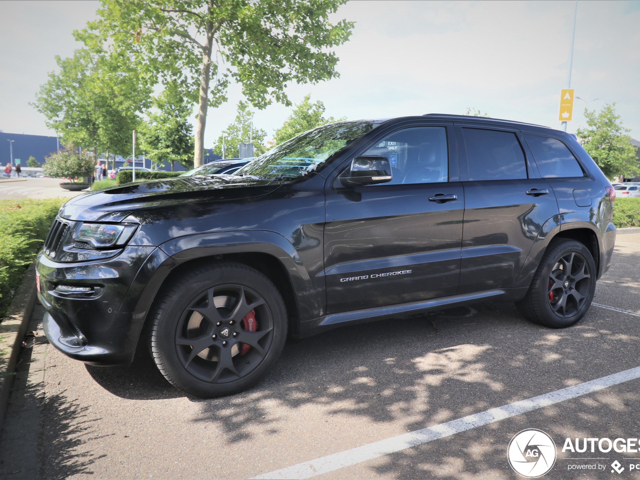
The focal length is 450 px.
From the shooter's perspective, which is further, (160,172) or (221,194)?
(160,172)

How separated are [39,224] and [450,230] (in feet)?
20.0

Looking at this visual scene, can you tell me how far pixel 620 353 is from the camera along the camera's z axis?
3691 millimetres

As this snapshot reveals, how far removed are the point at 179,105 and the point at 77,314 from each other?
1402 centimetres

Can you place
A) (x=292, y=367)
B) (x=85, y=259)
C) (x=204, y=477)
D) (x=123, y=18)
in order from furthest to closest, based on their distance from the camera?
1. (x=123, y=18)
2. (x=292, y=367)
3. (x=85, y=259)
4. (x=204, y=477)

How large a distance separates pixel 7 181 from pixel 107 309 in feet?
140

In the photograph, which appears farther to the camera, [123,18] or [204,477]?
[123,18]

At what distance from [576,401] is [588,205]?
214 centimetres

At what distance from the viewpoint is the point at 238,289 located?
2.91 m

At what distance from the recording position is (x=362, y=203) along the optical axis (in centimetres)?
321

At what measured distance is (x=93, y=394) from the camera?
3.03 meters

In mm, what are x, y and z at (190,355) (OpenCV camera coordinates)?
(-794, 711, 2817)

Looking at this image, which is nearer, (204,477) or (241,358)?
(204,477)

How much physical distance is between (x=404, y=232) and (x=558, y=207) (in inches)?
68.3

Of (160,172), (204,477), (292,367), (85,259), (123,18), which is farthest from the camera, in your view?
(160,172)

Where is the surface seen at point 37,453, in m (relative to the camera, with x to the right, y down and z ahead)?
(-1.47, 1.11, 2.40)

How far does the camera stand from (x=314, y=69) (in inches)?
542

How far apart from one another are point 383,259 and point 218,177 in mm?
1490

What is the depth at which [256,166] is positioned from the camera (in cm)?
402

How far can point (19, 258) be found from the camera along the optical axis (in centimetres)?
510

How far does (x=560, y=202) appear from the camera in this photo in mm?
4107

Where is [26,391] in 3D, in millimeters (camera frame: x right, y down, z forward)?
(-1955, 1012, 3071)

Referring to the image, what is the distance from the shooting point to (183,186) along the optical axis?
3.16m
